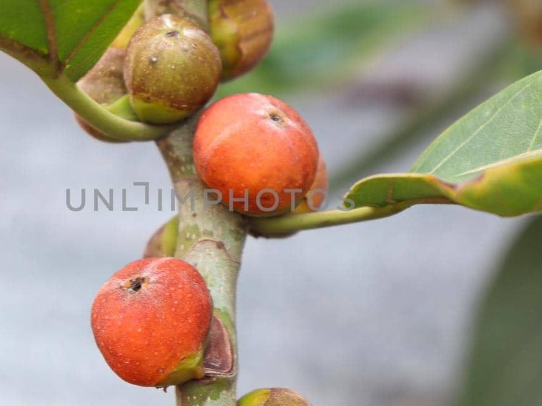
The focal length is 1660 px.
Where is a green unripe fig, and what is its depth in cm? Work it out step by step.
Pixel: (170, 69)
Edge pixels: (158, 123), (181, 16)
Size in the image = √((181 − 158)² + (123 − 16)²) = 109 px
Physical size ≈ 1.2 cm
Depth = focal length × physical size / size in the image = 1660 × 1.2 / 109 = 18.3 cm
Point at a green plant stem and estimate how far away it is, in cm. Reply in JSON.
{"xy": [221, 272], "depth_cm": 18.1}
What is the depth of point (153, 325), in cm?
16.9
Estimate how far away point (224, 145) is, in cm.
17.6
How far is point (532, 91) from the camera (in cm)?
18.1
